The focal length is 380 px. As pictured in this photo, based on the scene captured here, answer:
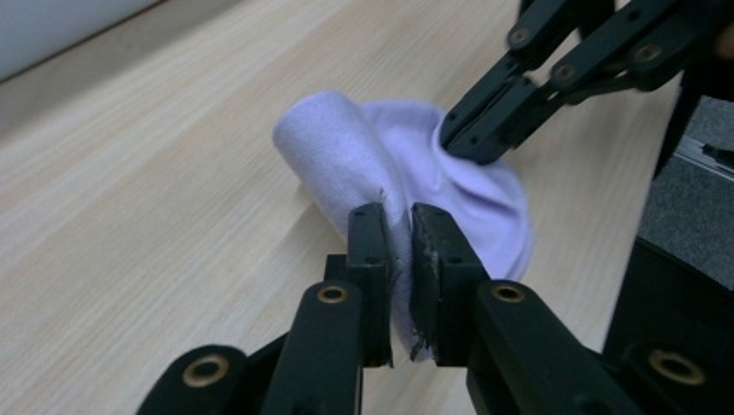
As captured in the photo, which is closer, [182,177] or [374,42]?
[182,177]

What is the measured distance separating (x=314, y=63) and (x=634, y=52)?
14.4cm

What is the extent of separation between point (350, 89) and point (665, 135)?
7.55 inches

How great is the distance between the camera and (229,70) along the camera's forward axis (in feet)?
0.629

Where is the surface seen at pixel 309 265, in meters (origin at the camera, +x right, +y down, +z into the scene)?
(-0.021, 0.022, 0.143)

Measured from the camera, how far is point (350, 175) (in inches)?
3.83

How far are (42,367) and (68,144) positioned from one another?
0.300ft

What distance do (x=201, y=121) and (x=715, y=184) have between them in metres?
1.488

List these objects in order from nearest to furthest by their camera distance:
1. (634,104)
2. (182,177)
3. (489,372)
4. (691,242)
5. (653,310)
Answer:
(489,372)
(182,177)
(634,104)
(653,310)
(691,242)

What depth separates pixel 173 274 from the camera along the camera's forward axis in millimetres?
135

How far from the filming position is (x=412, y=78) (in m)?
0.204

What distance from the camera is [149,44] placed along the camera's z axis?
0.639ft

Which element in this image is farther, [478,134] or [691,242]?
[691,242]

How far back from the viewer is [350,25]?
22.3cm

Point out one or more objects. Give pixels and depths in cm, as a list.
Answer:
- cloth (393, 184): 9.9 cm

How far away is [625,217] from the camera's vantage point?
0.563 ft

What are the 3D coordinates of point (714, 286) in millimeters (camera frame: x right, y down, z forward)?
(335, 76, 358)

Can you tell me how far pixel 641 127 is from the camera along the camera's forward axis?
20.4 centimetres
